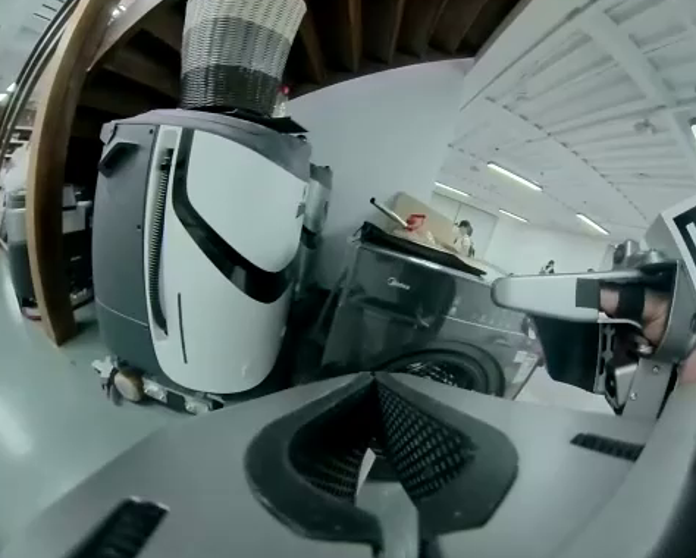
what is distance of the surface at (417,298) to the camera
a. 0.8ft
b. 2.7ft
c. 1.5ft
Answer:
c
Need the closer of the surface at (373,68) and the surface at (546,122) to the camera.
a. the surface at (546,122)
b. the surface at (373,68)
Answer:
b
Report the point-to-point distance between the surface at (319,222) and the surface at (373,68).
a. 4.4ft
b. 7.9ft
Answer:
a
I want to know how far the surface at (320,225) is from the camera.
a. 4.7ft
b. 2.2ft
Answer:
a
